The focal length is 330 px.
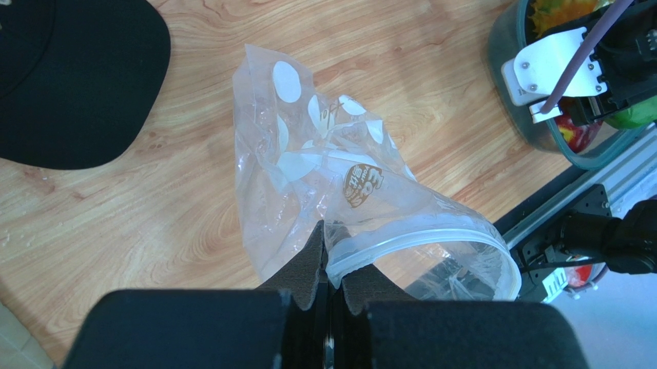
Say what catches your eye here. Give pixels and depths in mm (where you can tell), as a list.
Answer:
- whitish zipper [420, 237]
- bag [301, 154]
- black cap [70, 77]: 246 mm

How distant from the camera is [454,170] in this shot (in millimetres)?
427

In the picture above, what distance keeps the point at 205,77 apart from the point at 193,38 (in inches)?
1.43

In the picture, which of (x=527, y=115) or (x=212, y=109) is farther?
(x=527, y=115)

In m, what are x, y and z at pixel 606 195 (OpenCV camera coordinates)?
(0.446, 0.012, 0.538)

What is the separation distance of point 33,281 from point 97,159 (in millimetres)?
114

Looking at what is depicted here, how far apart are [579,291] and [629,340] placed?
0.611 feet

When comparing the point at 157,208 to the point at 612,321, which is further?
the point at 612,321

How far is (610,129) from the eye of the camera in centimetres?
44.1

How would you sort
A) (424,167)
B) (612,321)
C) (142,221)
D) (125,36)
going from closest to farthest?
(125,36), (142,221), (424,167), (612,321)

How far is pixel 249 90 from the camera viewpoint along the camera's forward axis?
31.2 cm

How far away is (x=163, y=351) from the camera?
1.16 inches

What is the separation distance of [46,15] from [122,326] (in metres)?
0.303

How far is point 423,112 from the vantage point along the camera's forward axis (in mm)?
404

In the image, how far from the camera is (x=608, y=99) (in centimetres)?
29.4

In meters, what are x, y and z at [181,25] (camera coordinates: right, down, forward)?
(-0.138, -0.148, 0.301)

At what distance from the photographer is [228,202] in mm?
326

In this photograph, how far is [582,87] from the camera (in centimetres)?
28.9
